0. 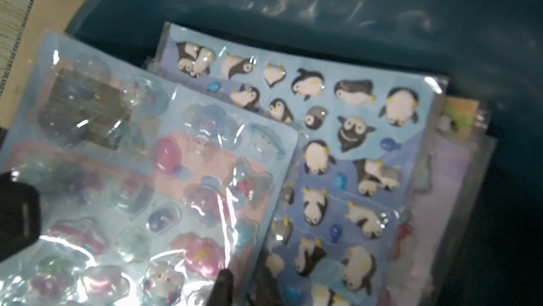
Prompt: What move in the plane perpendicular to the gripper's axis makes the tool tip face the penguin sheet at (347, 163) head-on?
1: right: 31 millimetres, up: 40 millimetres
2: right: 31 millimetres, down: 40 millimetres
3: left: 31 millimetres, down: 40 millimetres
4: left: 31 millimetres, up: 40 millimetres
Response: 1

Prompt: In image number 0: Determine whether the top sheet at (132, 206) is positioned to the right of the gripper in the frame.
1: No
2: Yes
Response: 1

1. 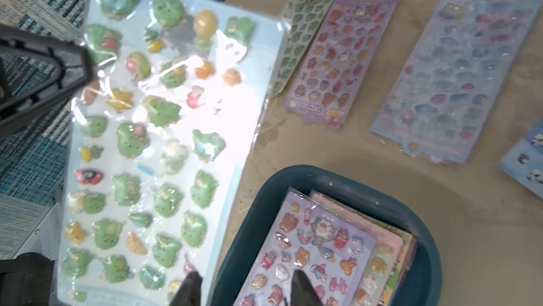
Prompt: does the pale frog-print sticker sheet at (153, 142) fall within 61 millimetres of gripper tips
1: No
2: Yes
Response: 1

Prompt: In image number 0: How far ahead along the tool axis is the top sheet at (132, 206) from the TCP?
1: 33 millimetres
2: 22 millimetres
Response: 2

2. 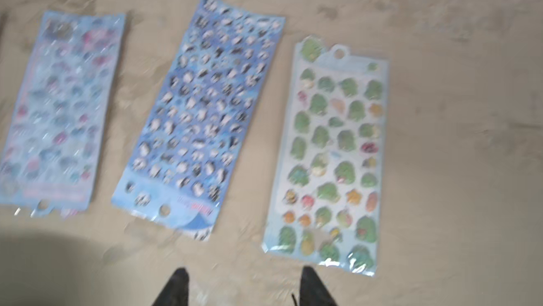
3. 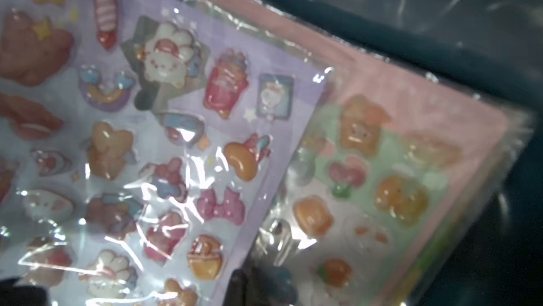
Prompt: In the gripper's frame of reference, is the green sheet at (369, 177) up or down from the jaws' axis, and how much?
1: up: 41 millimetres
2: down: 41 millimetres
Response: 1

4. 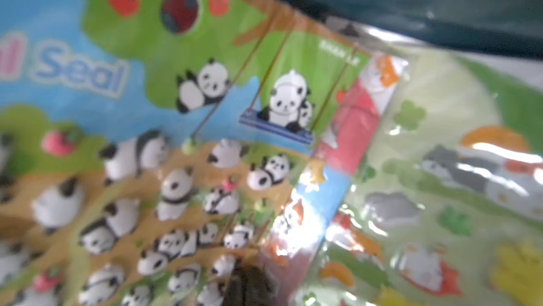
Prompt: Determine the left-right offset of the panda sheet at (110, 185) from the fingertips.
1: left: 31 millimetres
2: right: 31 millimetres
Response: 1

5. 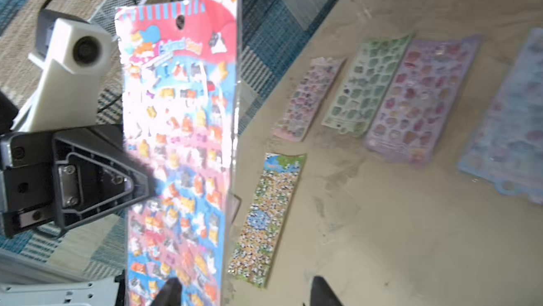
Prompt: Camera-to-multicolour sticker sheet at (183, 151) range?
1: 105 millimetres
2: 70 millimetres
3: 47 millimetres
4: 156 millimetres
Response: 4

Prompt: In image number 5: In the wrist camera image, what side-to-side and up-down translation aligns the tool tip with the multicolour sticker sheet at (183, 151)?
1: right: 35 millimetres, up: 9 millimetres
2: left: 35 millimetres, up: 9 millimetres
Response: 2

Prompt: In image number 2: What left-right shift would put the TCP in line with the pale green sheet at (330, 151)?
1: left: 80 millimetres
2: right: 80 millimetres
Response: 2

